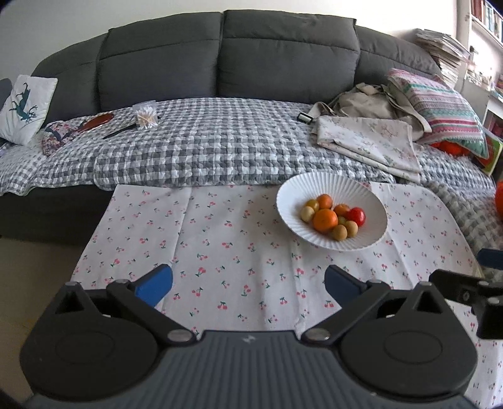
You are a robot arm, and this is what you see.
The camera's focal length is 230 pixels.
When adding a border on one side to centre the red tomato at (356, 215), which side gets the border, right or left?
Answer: Right.
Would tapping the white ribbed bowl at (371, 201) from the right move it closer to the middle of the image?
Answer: Yes.
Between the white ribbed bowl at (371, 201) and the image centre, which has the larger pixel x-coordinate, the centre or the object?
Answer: The object.
